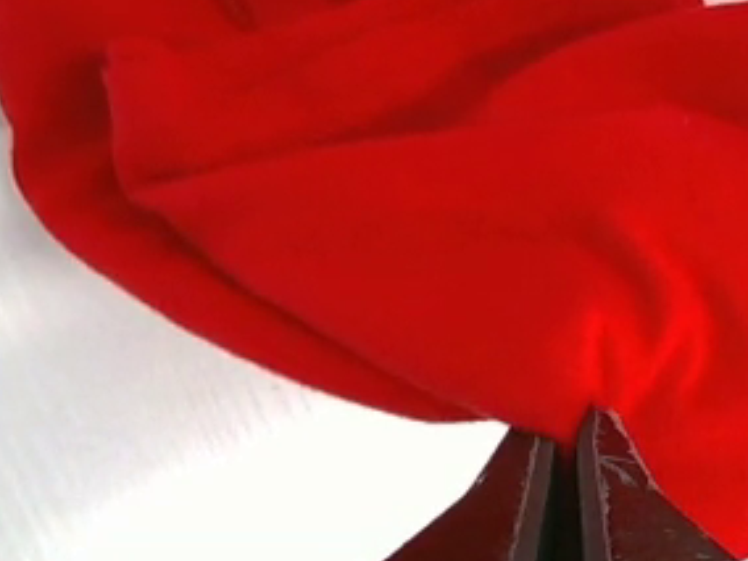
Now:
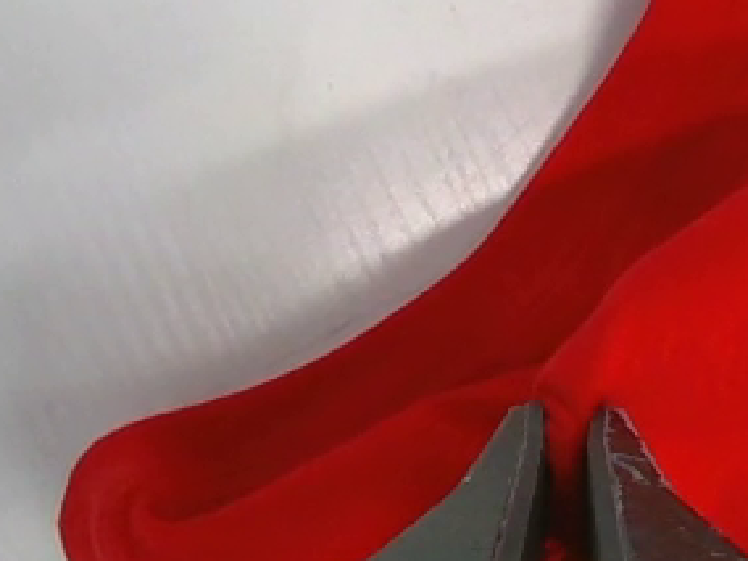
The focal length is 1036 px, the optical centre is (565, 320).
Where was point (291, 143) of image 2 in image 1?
out of view
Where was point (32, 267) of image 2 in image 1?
out of view
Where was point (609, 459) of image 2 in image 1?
on the gripper
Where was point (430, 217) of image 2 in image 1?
out of view
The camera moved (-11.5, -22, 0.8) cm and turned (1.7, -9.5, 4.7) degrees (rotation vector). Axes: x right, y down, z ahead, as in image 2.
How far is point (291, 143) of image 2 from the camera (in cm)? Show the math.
Same point in image 1: out of view, so can't triangulate
Depth ≈ 20.8 cm
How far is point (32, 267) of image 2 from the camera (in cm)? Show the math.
Same point in image 1: out of view, so can't triangulate
Depth ≈ 19.5 cm
